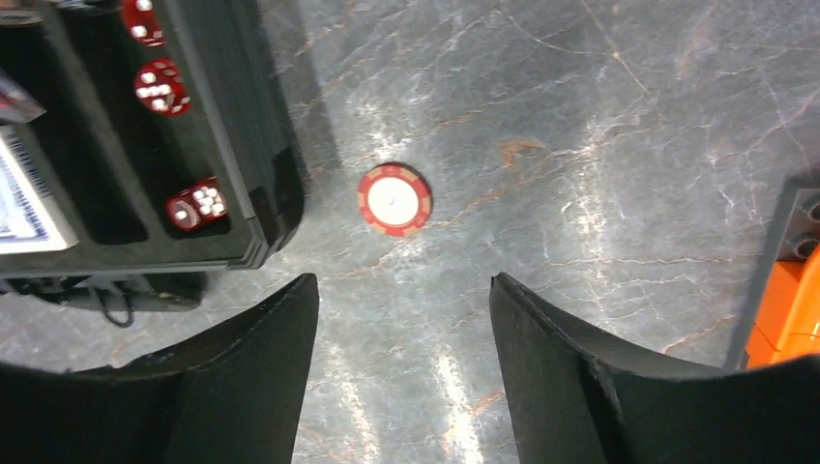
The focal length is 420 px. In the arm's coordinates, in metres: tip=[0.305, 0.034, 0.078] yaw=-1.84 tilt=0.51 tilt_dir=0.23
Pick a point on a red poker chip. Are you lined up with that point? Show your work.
Red poker chip: at (394, 190)
Where the gripper would land: (442, 205)
Gap right in the picture ≈ -0.025 m
Gap up in the picture ≈ 0.005 m
Picture right, in the arm's axes = (cos(yaw), sin(yaw)) = (cos(-1.84), sin(-1.84)) = (-0.266, -0.964)
Picture up, in the arm's axes = (-sin(yaw), cos(yaw)) = (0.964, -0.266)
Move = gap right × picture right + gap up × picture up = -0.025 × (-0.266, -0.964) + 0.005 × (0.964, -0.266) = (0.011, 0.023) m
Target = tip + move = (0.305, 0.034) + (0.011, 0.023) = (0.316, 0.057) m
Distance to move = √(0.011² + 0.023²) = 0.025 m
Lined up (within 0.02 m)? 0.025 ≥ 0.02, so no
